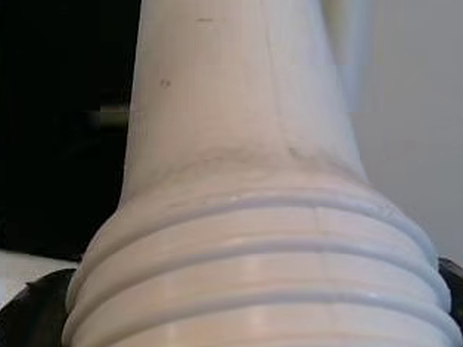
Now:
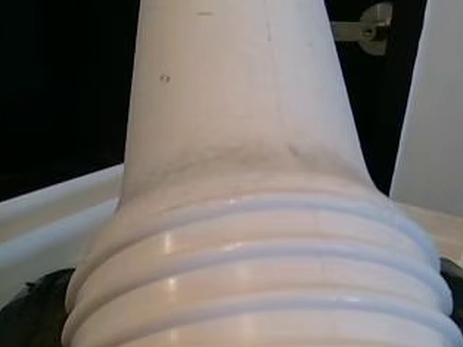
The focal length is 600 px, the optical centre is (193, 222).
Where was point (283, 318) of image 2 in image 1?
moved
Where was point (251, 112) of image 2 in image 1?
moved
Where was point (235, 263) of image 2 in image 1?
moved
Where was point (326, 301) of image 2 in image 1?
moved
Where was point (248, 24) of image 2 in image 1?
moved
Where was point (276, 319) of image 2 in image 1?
moved
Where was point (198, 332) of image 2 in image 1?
moved
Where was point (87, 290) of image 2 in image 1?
on the gripper
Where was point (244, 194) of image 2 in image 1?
moved
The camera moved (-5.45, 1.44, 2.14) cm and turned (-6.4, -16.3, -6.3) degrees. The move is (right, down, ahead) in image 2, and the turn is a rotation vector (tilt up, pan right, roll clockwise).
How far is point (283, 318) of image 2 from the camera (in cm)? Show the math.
In image 1: it moved, so can't triangulate
Depth by eye ≈ 5.7 cm
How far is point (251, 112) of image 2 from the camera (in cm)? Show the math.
In image 1: it moved, so can't triangulate
Depth by eye ≈ 7.1 cm
